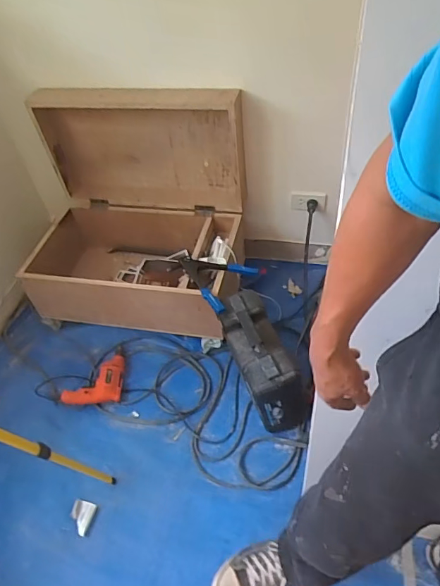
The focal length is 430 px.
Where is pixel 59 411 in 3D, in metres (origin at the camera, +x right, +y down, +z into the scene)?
(-0.498, 0.368, 1.320)

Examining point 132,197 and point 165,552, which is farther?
point 132,197

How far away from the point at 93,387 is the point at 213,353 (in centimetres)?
39.7

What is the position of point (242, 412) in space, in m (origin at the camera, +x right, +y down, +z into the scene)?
(0.069, 0.370, 1.318)

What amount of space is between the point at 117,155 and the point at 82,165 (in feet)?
0.43

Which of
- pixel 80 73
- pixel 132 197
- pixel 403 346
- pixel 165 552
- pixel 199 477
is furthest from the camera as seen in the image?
pixel 132 197

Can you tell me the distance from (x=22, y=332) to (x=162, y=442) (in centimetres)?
66.1

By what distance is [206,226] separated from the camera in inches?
56.20

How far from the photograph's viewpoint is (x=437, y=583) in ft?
3.29

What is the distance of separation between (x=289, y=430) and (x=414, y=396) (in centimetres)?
84.1

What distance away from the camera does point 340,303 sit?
47.6cm

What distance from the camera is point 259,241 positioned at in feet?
5.48

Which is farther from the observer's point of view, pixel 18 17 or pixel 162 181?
pixel 162 181

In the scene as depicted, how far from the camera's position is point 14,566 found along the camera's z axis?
1057mm

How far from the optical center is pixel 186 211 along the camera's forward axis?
1497mm

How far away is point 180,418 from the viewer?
130.0 centimetres

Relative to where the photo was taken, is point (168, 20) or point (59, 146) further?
point (59, 146)

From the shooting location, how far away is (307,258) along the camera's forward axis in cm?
169.8

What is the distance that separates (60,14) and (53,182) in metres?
0.57

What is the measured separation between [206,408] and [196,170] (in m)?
0.80

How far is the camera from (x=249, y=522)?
3.613 feet

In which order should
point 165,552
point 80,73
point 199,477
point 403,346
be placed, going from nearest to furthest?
1. point 403,346
2. point 165,552
3. point 199,477
4. point 80,73

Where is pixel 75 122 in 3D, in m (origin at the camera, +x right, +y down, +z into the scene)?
(-0.462, -0.545, 1.358)
